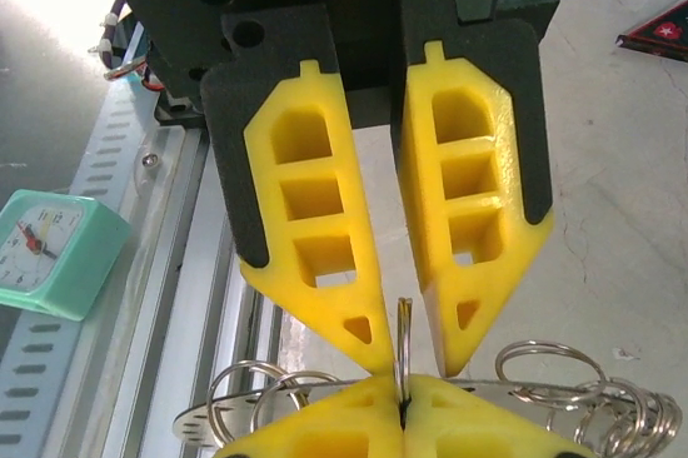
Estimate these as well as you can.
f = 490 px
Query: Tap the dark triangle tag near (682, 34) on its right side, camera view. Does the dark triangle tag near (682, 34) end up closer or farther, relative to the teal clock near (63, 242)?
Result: closer
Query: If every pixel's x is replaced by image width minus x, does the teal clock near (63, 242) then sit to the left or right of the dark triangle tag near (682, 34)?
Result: right
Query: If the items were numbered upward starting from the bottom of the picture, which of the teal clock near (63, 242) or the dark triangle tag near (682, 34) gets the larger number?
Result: the dark triangle tag
